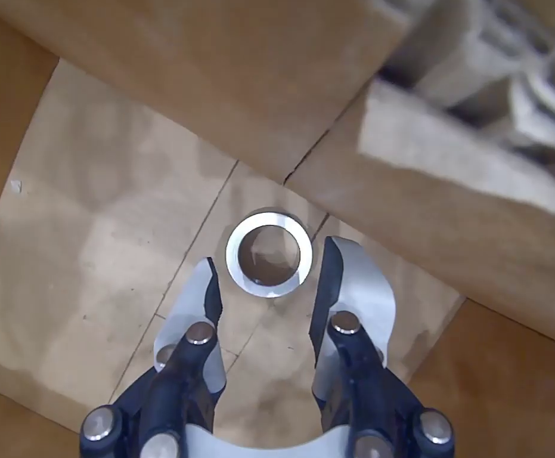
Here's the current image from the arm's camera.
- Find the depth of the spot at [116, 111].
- 6.8 inches
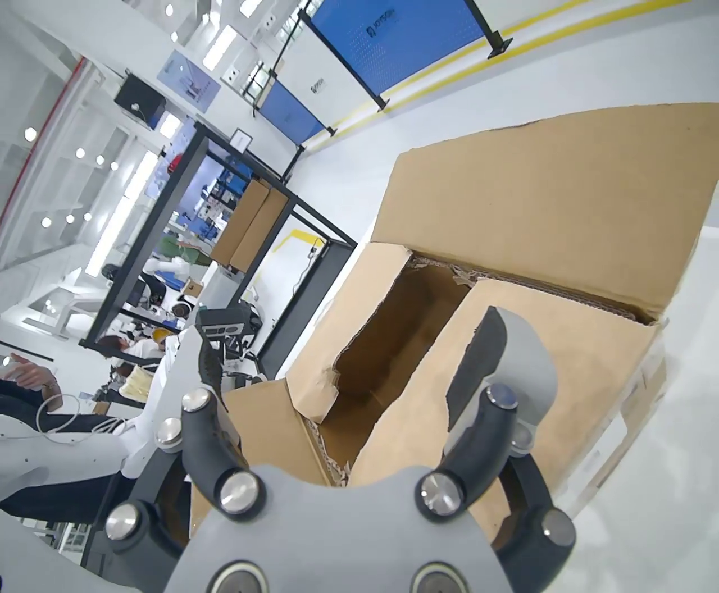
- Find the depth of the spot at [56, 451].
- 17.0 inches
